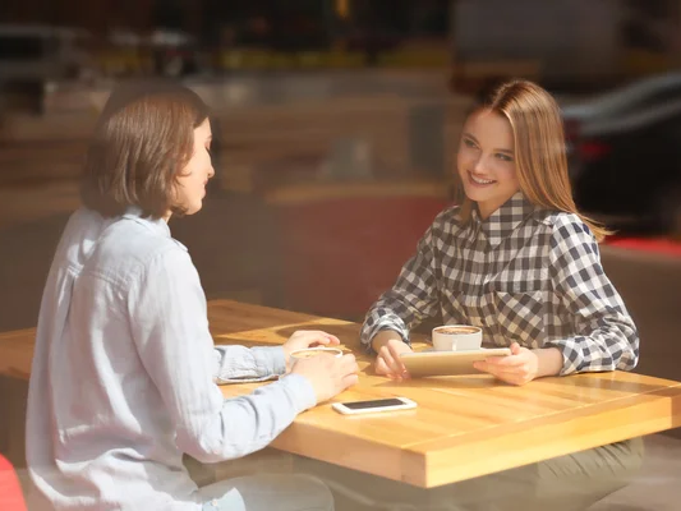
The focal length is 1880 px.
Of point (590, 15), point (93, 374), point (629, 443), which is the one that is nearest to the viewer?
point (93, 374)

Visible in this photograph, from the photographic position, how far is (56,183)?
3.87 meters

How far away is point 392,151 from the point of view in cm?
511

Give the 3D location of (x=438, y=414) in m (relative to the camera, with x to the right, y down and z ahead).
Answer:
(0.18, 0.29, 3.49)

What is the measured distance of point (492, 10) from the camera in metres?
4.89

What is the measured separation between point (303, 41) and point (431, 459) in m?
1.59

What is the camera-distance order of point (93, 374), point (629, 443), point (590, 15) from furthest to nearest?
point (590, 15), point (629, 443), point (93, 374)

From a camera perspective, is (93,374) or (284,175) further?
(284,175)

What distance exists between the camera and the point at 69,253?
3425 mm

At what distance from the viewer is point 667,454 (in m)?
4.52

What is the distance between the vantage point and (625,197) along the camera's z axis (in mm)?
5169

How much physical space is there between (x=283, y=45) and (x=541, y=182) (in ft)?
2.25

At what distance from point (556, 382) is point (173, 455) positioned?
0.88m

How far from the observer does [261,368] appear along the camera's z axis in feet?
12.8

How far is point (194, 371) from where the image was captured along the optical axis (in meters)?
3.24

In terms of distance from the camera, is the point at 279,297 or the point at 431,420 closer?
the point at 431,420

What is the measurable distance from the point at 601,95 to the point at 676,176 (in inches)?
11.6

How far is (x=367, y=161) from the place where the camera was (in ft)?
16.5

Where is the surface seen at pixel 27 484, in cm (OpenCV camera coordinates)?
(-60, 44, 361)

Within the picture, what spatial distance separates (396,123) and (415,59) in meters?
0.32

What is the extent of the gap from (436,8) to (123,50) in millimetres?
1013

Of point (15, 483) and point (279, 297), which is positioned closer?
point (15, 483)

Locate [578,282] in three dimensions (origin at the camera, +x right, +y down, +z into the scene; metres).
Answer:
(0.54, 0.06, 4.26)
